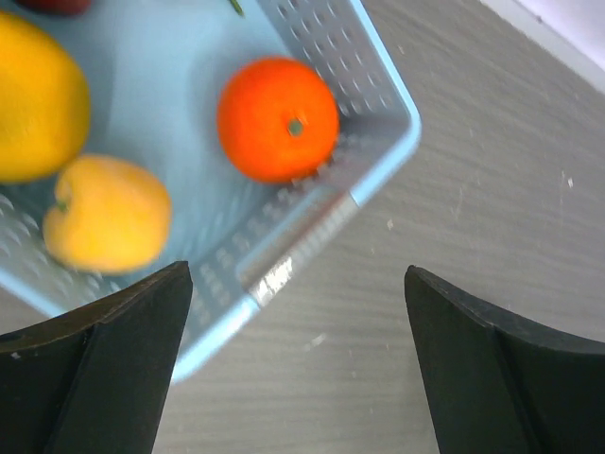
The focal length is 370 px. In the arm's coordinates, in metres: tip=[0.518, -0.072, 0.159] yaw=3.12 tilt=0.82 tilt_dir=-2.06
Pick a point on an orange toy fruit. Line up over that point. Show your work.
Orange toy fruit: pixel (278, 111)
Going straight down, the gripper lands at: (219, 222)
Offset right in the picture: about 0.016 m
Offset up in the picture: about 0.070 m
Picture right, in the arm's axes = (cos(yaw), sin(yaw)) = (cos(3.12), sin(3.12)) = (-1.000, 0.022)
Picture up, in the arm's axes = (-sin(yaw), cos(yaw)) = (-0.022, -1.000)
Move = offset right * picture right + offset up * picture up = 0.016 * (-1.000, 0.022) + 0.070 * (-0.022, -1.000) = (-0.018, -0.070) m
Target = tip + move = (0.518, -0.072) + (-0.018, -0.070) = (0.500, -0.142) m
Distance to move = sqrt((-0.018)^2 + (-0.070)^2) = 0.072 m
Lined up to begin with (within 0.02 m)? 0.072 >= 0.02, so no
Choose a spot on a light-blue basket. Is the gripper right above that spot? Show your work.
Light-blue basket: pixel (158, 59)
Going straight down, the gripper lands at: (219, 222)
Offset right in the picture: about -0.037 m
Offset up in the picture: about 0.105 m
Picture right, in the arm's axes = (cos(yaw), sin(yaw)) = (cos(3.12), sin(3.12)) = (-1.000, 0.022)
Picture up, in the arm's axes = (-sin(yaw), cos(yaw)) = (-0.022, -1.000)
Move = offset right * picture right + offset up * picture up = -0.037 * (-1.000, 0.022) + 0.105 * (-0.022, -1.000) = (0.035, -0.106) m
Target = tip + move = (0.518, -0.072) + (0.035, -0.106) = (0.553, -0.178) m
Distance to move = sqrt(0.035^2 + (-0.106)^2) = 0.112 m
Lined up (within 0.02 m)? 0.112 >= 0.02, so no
